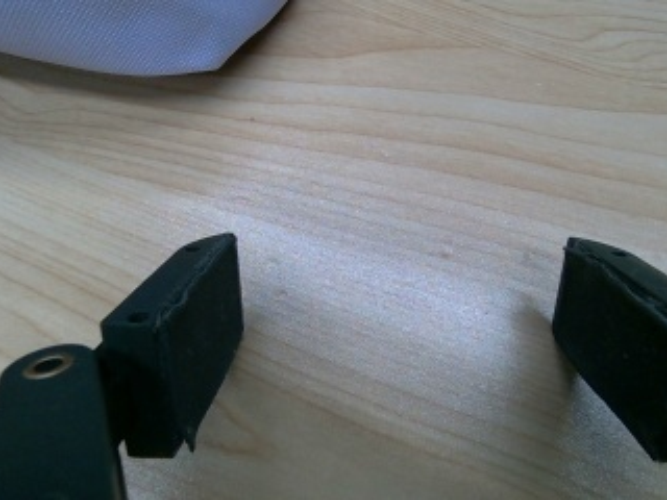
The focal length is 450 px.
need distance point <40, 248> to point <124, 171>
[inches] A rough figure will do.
~1 in.
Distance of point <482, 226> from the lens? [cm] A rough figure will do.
~11 cm.
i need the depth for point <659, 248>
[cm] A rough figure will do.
~11 cm.
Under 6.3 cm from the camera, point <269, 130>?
No.
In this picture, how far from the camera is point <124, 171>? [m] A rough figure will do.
~0.13 m.
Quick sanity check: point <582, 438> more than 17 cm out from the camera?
No.
